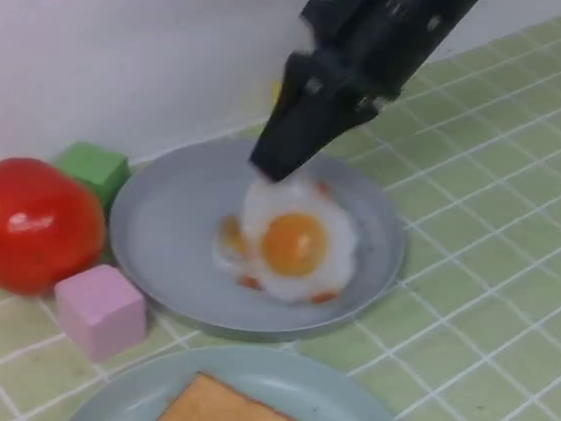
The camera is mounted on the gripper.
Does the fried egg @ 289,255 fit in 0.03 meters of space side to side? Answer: no
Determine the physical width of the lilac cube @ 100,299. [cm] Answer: around 5.1 centimeters
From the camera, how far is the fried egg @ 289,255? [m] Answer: around 0.545 meters
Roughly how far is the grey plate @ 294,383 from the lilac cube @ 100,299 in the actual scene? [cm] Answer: around 11.7 centimeters
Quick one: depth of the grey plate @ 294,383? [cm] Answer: around 51.1 centimeters
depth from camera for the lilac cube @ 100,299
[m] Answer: around 0.498 meters
